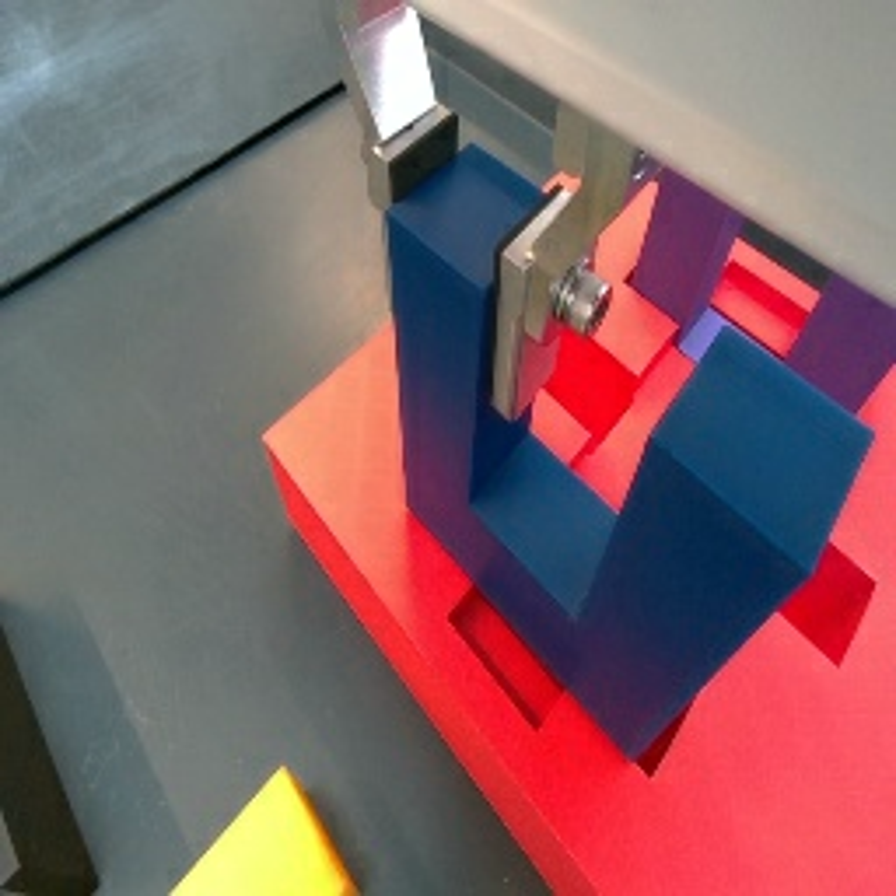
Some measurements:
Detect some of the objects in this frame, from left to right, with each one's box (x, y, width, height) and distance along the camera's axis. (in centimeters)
yellow block: [172, 766, 185, 130], 17.3 cm
purple block: [630, 168, 112, 168], 22.7 cm
purple block: [788, 276, 108, 137], 20.4 cm

